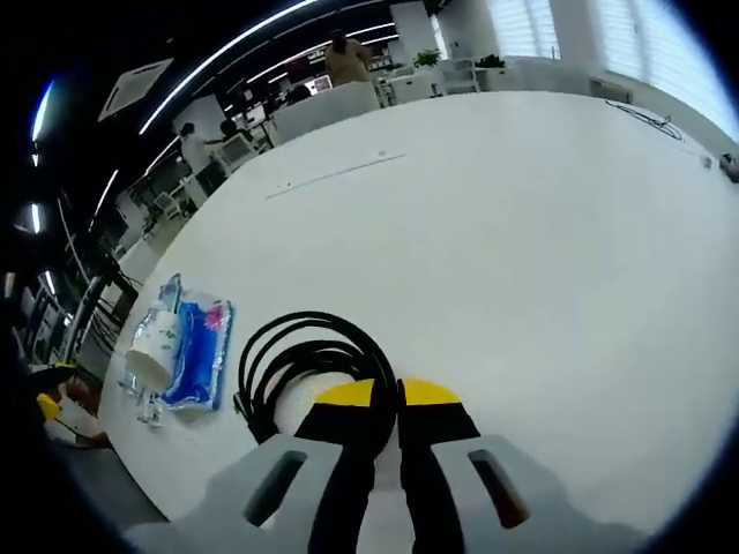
### Quick one: depth of point (263,322)?
A. 0.046m
B. 0.216m
C. 0.129m
D. 0.077m
B

### Relative to the camera, is point (545,255) farther off than point (542,403)?
A. No
B. Yes
B

### How far does point (545,255) sit from point (517,275)?
A. 0.077m
B. 0.037m
B

### How far back from the lens is point (284,294)?
A. 0.432m
B. 0.235m
B

### Based on this photo, what's the distance between point (284,294) and point (542,403)?
A. 0.240m
B. 0.486m
A

### In terms of depth, which comes first from the camera: point (209,180) or point (255,281)?
A. point (209,180)
B. point (255,281)
B

### How far does point (517,275) lie from the point of view of this shot?
A. 0.335m
B. 0.172m
B

